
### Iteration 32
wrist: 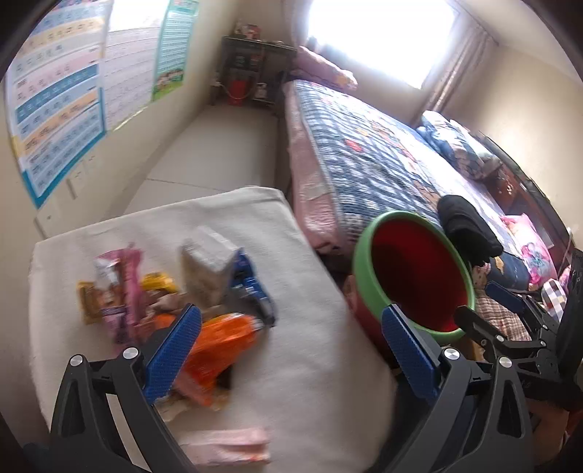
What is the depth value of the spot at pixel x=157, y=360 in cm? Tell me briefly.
Maybe 6.4 centimeters.
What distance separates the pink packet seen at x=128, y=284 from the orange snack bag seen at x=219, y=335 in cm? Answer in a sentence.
It's about 13.1 centimeters.
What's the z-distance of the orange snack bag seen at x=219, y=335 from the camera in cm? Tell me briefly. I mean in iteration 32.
About 19.9 centimeters.

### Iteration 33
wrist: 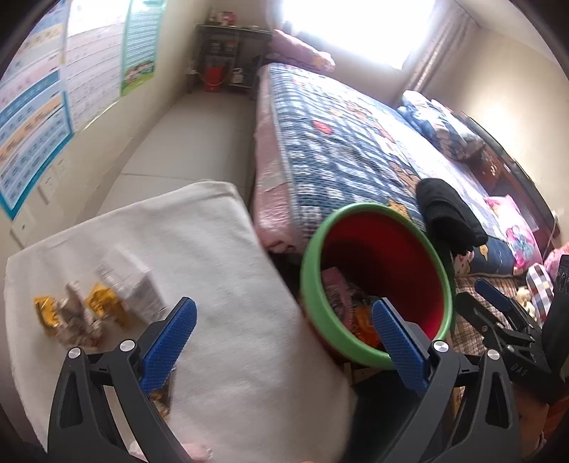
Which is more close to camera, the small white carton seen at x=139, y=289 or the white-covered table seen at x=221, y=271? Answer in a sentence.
The small white carton is nearer the lens.
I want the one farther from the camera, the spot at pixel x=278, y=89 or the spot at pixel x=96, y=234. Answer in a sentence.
It's the spot at pixel x=278, y=89.
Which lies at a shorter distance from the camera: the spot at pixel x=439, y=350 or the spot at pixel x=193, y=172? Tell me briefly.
Going with the spot at pixel x=439, y=350.
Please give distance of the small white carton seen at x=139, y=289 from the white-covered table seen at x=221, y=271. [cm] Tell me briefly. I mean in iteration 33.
Just about 15.5 centimeters.

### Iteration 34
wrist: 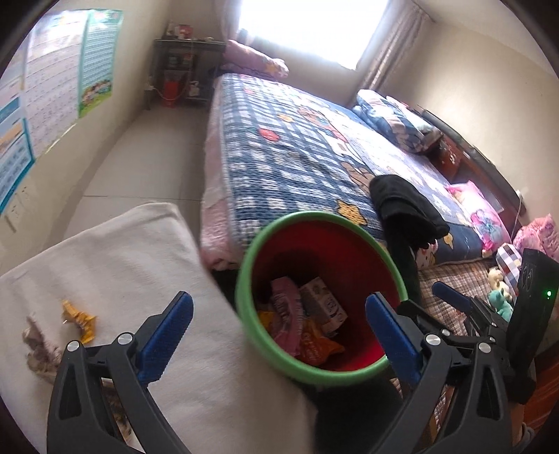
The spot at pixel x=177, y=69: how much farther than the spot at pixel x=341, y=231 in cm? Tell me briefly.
112.5 centimeters more distance.
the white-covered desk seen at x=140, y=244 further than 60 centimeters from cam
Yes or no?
no
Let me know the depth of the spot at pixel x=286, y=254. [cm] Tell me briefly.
Somewhere near 36.7 centimeters.

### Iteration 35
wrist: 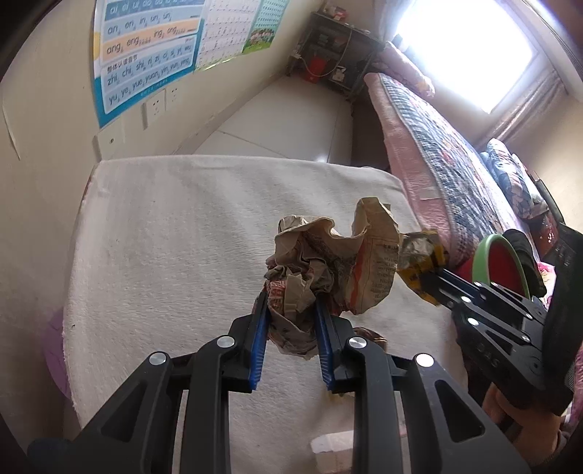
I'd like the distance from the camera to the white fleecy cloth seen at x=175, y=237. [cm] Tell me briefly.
About 21.2 centimeters.
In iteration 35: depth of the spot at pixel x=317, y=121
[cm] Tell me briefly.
Maybe 134.1 centimeters.
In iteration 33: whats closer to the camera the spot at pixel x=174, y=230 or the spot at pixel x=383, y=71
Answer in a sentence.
The spot at pixel x=174, y=230 is in front.
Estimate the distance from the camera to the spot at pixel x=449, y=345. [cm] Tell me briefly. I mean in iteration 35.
Roughly 27.2 centimeters.
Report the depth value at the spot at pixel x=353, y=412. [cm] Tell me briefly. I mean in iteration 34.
Approximately 22.4 centimeters.
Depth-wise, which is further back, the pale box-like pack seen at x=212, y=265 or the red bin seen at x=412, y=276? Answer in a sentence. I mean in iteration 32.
I think the red bin.
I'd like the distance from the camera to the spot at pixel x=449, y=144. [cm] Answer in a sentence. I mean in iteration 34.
The depth is 147.5 centimeters.
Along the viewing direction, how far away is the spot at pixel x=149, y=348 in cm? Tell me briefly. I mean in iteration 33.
6.5 centimeters from the camera.
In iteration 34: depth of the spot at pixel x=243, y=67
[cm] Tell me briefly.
140.9 centimeters from the camera.
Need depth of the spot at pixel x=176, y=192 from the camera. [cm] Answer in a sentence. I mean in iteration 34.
Its depth is about 101.2 centimeters.
